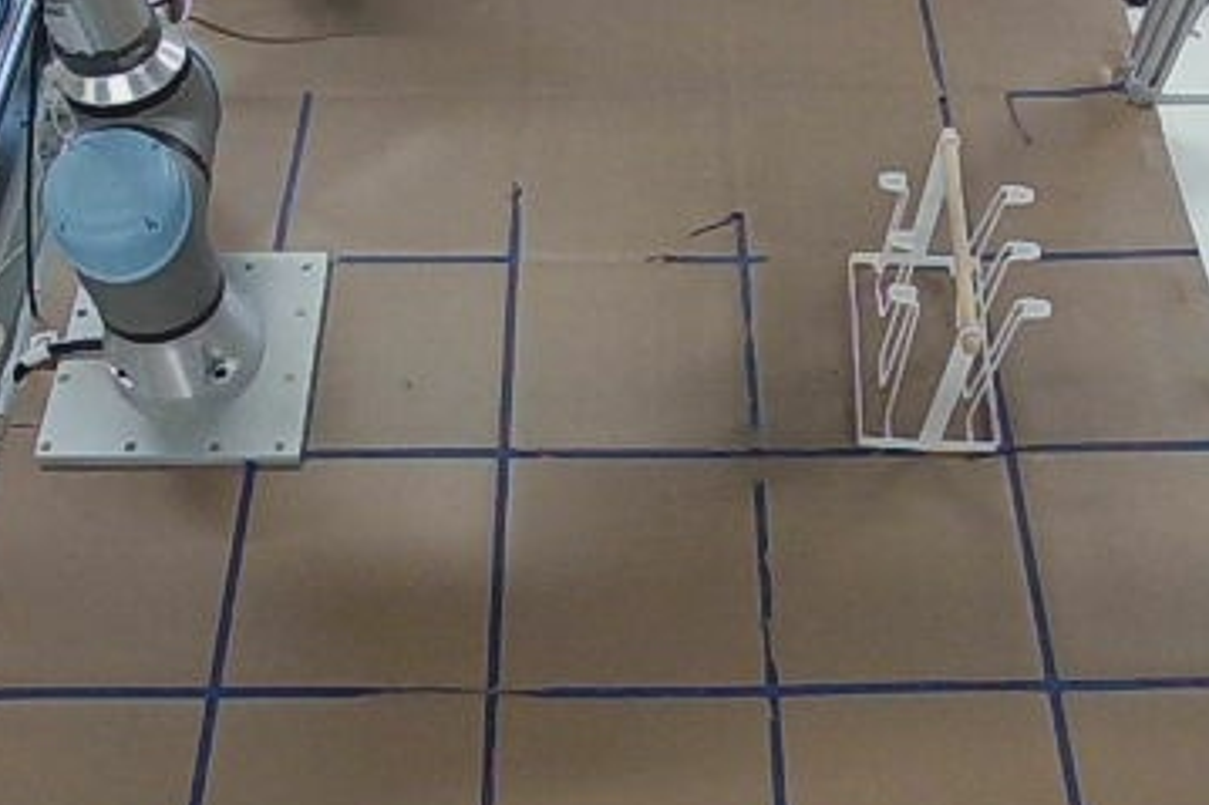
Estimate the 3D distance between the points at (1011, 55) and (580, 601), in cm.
85.3
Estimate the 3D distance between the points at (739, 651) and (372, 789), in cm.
33.0
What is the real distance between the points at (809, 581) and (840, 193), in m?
0.471
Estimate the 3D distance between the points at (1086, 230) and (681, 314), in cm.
44.0
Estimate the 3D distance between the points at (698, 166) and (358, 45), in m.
0.435
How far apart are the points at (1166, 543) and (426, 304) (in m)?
0.748
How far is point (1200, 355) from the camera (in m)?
1.227
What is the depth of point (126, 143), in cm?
104.7
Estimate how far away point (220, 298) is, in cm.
113.6
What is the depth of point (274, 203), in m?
1.338
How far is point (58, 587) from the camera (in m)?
1.115
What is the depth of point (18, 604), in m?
1.107
